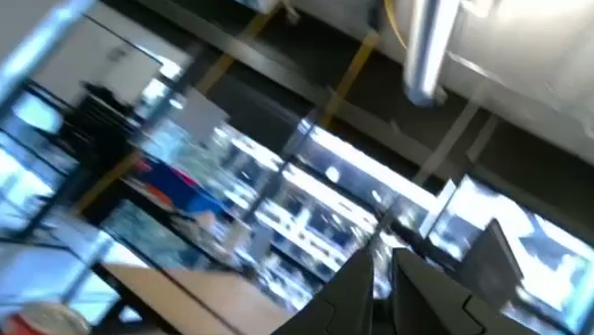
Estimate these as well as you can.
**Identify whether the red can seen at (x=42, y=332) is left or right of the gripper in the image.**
left

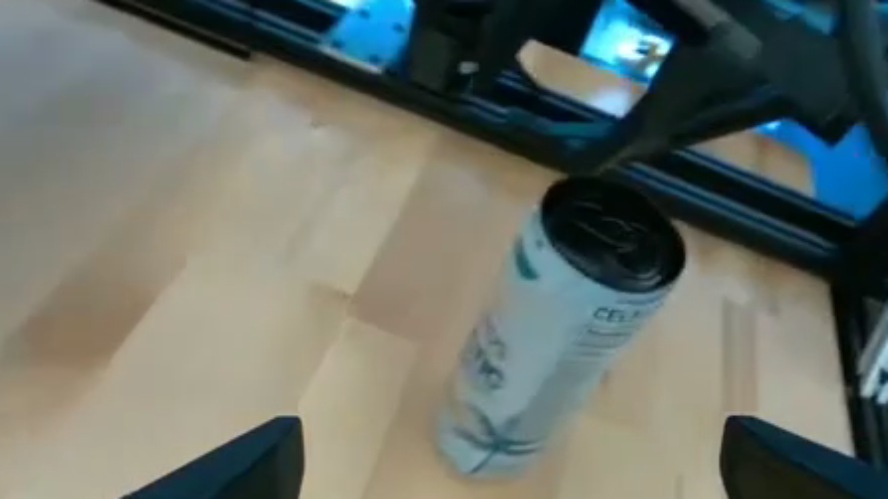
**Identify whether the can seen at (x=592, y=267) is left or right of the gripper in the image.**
right

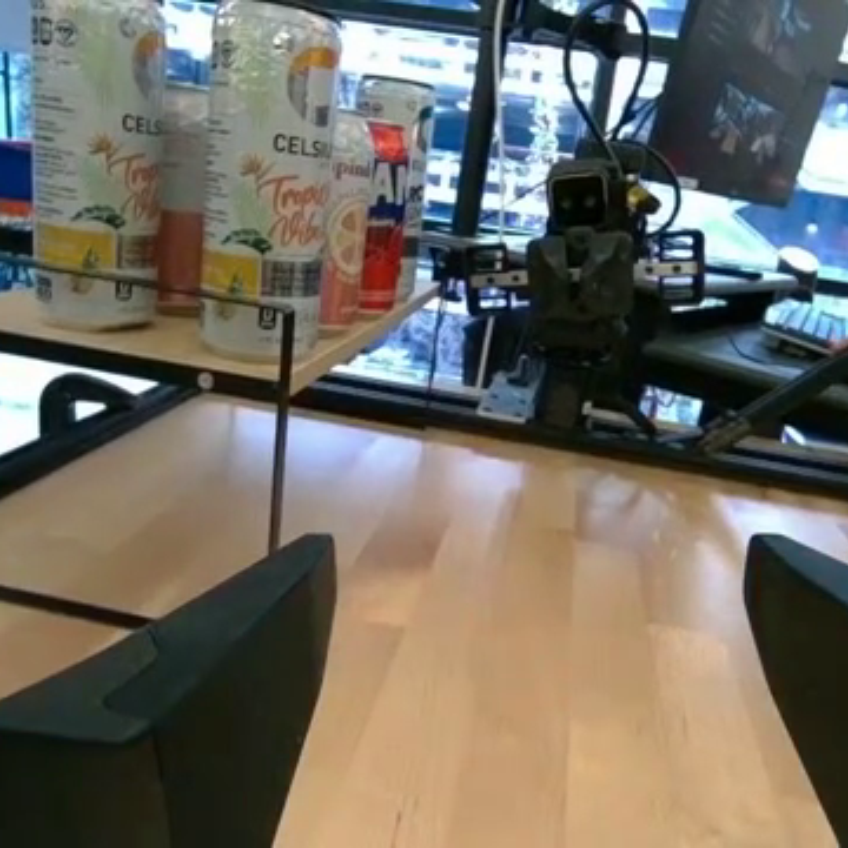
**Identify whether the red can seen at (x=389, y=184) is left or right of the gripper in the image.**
left

